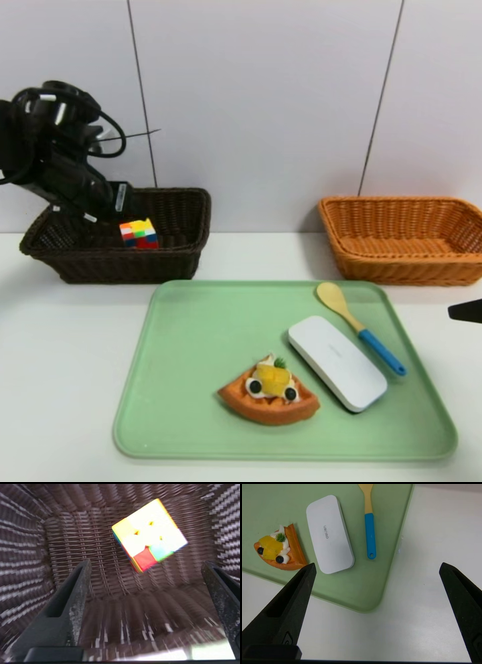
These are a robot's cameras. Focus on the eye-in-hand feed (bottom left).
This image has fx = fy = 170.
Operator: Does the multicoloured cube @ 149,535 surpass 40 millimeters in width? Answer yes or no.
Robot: Yes
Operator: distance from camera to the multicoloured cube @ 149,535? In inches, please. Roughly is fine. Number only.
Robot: 7
